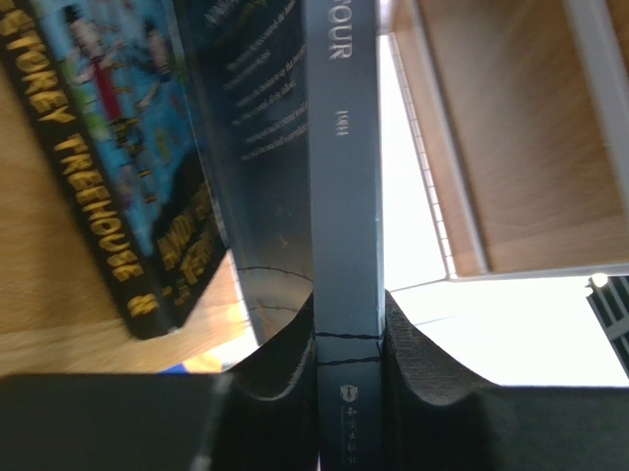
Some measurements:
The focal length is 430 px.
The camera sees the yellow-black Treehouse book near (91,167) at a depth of 0.160m.
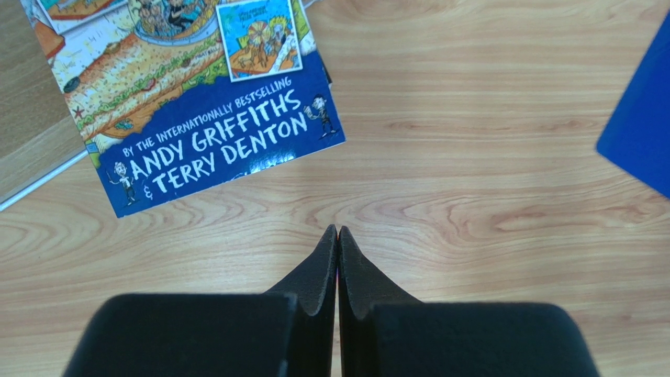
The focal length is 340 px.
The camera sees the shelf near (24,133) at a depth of 0.223m.
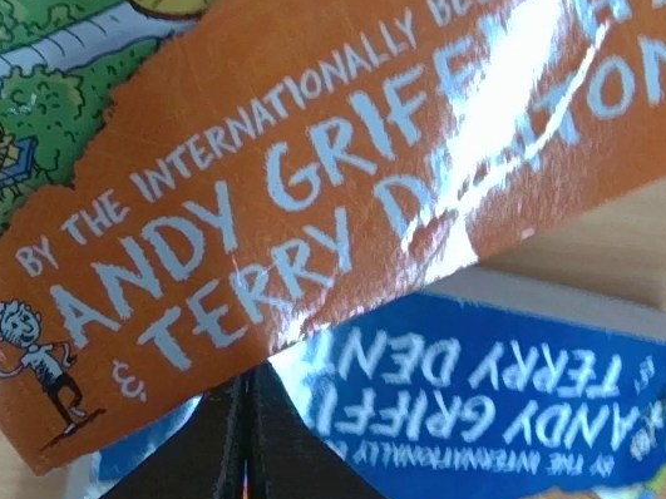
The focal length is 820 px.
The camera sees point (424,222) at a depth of 0.116m.
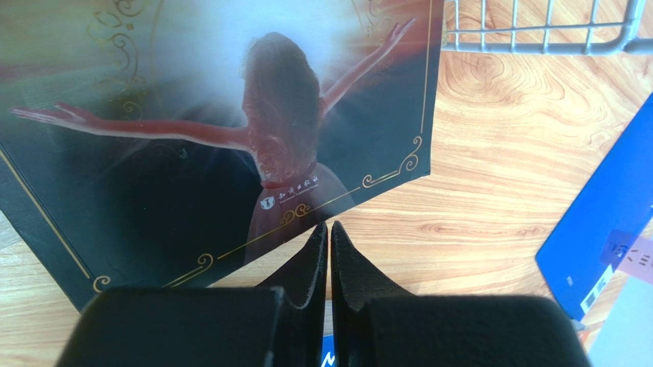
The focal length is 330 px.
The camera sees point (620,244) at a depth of 0.442m.
